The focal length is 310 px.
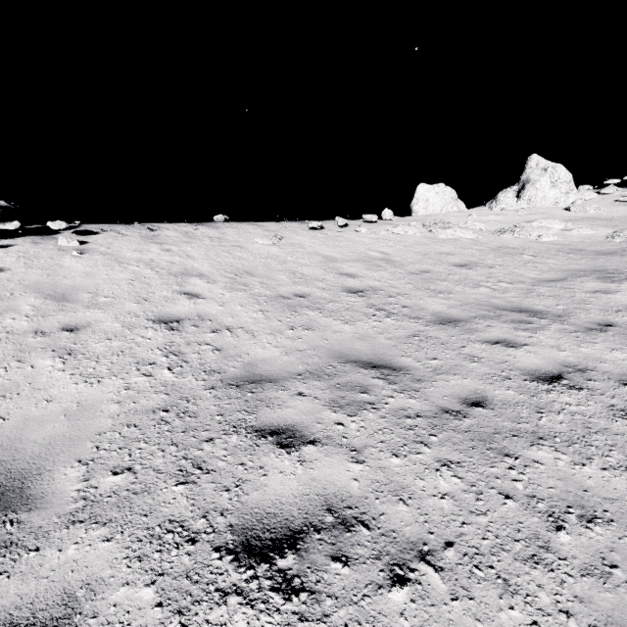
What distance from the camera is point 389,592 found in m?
1.91

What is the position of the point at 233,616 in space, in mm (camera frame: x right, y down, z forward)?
(-455, 1728, 1787)

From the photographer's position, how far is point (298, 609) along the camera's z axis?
5.98 feet

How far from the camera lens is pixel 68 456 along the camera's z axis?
2867 millimetres

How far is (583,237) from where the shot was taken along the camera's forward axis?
465 inches

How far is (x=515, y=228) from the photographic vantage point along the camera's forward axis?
509 inches

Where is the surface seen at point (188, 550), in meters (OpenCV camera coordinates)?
(-0.84, 1.60, 2.12)

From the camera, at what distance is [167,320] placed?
5398 millimetres

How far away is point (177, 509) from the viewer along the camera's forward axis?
2.39 meters

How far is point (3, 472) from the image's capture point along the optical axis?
2.69 meters

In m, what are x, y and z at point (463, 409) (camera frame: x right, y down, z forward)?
(1.73, 1.11, 3.60)

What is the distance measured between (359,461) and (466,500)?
0.89 m

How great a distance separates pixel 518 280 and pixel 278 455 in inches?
333

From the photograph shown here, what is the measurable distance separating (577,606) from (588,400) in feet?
8.80

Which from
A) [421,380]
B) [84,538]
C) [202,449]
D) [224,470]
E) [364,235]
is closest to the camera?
[84,538]

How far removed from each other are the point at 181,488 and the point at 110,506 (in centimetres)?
51

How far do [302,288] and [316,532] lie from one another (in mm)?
5607

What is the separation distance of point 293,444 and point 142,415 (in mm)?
1722

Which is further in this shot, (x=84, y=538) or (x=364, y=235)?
(x=364, y=235)

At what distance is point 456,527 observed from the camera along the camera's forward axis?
2.29 m

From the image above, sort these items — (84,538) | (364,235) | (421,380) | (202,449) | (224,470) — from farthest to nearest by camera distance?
(364,235)
(421,380)
(202,449)
(224,470)
(84,538)

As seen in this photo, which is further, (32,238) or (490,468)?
(32,238)
